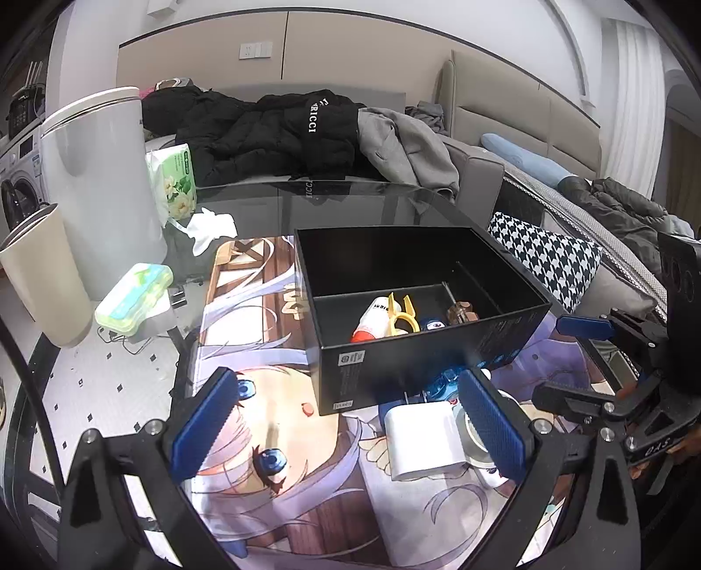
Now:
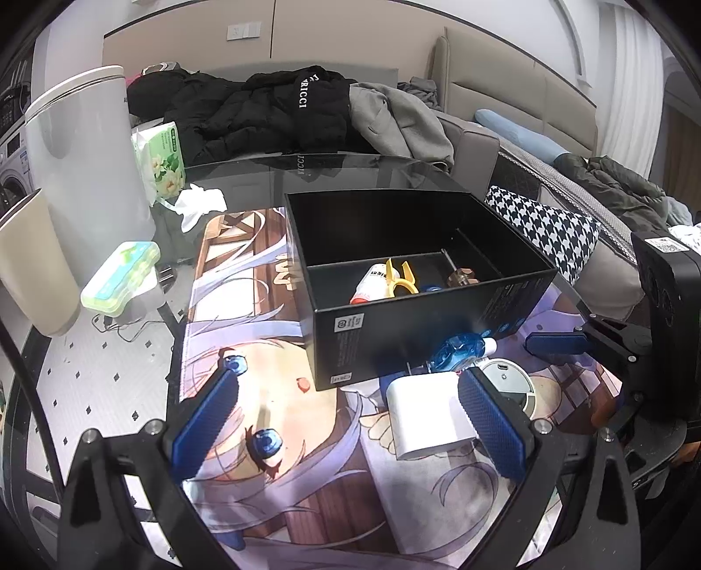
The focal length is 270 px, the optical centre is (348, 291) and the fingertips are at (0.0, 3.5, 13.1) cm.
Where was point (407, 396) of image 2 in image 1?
[404, 423]
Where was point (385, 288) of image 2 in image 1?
[386, 321]
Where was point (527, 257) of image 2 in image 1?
[524, 292]
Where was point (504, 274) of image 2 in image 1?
[501, 309]
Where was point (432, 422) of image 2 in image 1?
[427, 445]
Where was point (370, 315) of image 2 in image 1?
[371, 351]
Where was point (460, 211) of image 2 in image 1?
[462, 247]
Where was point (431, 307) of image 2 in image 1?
[428, 343]
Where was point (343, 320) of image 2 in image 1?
[346, 355]
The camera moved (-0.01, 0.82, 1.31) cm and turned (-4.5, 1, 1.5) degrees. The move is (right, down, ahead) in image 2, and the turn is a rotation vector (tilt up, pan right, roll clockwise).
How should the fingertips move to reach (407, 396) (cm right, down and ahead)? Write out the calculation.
Match in image 1: (404, 423)
Lens distortion: too large to triangulate
Depth ≈ 13.3 cm
Right of the camera ≈ 3.1 cm
Down from the camera ≈ 5.5 cm
From the fingertips = (right, down, depth) - fingertips = (3.1, 5.5, 13.3) - (0.0, 3.5, 13.1) = (3.1, 2.0, 0.2) cm
Would closing now pinch that exact spot? no
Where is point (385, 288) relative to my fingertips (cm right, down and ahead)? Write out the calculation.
Match in image 1: (386, 321)
Lens distortion: small
Corrected for the turn = (386, 321) rotated by (4.5, -1, -1.5) degrees = (381, 299)
Parallax in y = 299 - 288 = 11 px
Pixels from centre = 299 - 291 = 8 px
Depth = (focal length · move down - pixels from centre · move ahead) / parallax = (270 · 0.82 - 8 · 1.31) / 11 = (221.4 - 10.48) / 11 = 210.92 / 11 = 19.2 cm
Right of the camera = (x - centre x) · depth / focal length = (385 - 348) · 19.2 / 270 = 2.6 cm
Down from the camera = (y - centre y) · depth / focal length = (288 - 291) · 19.2 / 270 = -0.2 cm
From the fingertips = (right, down, depth) - fingertips = (2.6, -0.2, 19.2) - (0.0, 3.5, 13.1) = (2.6, -3.7, 6.1) cm
Would closing now pinch that exact spot? no
